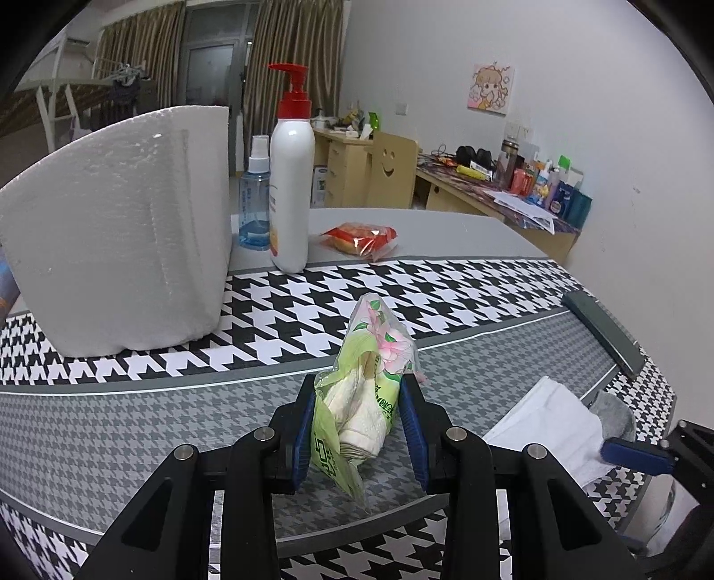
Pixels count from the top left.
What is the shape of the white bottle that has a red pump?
The bottle is tall and roughly cylindrical, narrowing toward its top.
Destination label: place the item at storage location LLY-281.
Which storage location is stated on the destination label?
LLY-281
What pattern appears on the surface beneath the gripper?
A houndstooth pattern
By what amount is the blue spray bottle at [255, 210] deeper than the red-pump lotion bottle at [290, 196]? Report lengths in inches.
2.1
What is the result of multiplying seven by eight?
Seven multiplied by eight equals fifty-six.
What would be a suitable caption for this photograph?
Robotic gripper holding a plastic-wrapped item
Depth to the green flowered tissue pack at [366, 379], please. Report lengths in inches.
4.2
